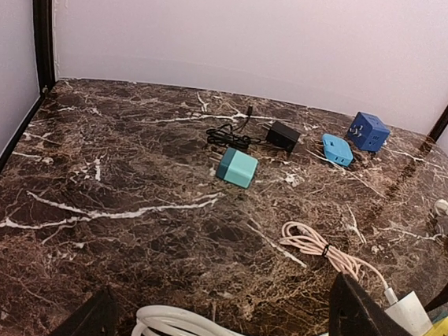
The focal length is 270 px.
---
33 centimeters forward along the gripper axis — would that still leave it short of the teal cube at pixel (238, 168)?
no
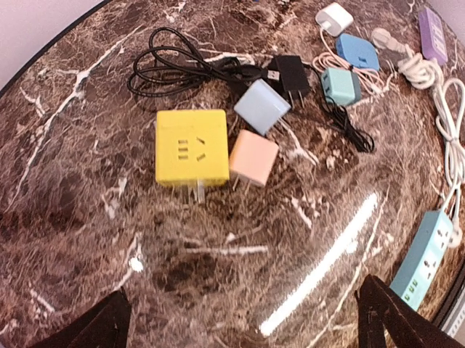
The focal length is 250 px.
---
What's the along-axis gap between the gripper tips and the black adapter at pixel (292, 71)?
For the fingertips to be even with the black adapter at pixel (292, 71), the arm must advance 22.2 centimeters.
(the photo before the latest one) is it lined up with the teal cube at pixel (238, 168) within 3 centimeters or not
no
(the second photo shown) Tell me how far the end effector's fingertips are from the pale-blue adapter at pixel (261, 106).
Distance from the claw tips to the pale-blue adapter at pixel (261, 106) is estimated at 19.1 centimeters.
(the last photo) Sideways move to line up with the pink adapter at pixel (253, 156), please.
The lateral move that lines the hand up with the pink adapter at pixel (253, 156) is 2.3 centimeters right.
